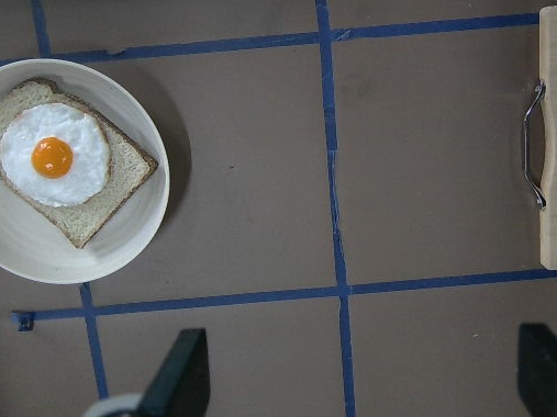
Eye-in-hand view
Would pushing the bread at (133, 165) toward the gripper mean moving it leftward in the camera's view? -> no
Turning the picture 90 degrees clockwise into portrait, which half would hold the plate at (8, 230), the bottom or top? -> top
